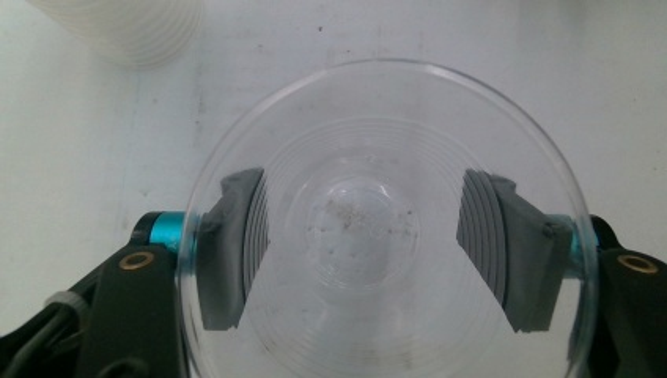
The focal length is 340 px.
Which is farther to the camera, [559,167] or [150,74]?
[150,74]

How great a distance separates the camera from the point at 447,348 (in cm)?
16.3

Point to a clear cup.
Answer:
(378, 229)

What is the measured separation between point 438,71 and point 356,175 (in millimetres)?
72

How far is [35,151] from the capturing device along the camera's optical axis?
0.19 metres

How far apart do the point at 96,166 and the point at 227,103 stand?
0.08m

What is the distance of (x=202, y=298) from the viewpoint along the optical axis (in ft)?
0.25

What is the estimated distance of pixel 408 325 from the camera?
0.17 m

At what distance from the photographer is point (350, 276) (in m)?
0.17

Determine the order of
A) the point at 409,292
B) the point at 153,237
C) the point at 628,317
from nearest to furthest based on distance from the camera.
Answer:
the point at 628,317 → the point at 153,237 → the point at 409,292

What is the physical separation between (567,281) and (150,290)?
0.08 m

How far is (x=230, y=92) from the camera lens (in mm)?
191

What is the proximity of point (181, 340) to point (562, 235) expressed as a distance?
75 millimetres

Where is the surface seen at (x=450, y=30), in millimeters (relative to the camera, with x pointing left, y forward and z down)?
(-64, 187, -87)

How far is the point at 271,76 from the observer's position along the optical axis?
190mm

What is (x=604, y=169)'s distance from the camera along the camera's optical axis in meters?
0.17

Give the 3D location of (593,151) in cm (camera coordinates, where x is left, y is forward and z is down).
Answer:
(-13.2, 17.2, -1.9)

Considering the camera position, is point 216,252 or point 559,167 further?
point 559,167
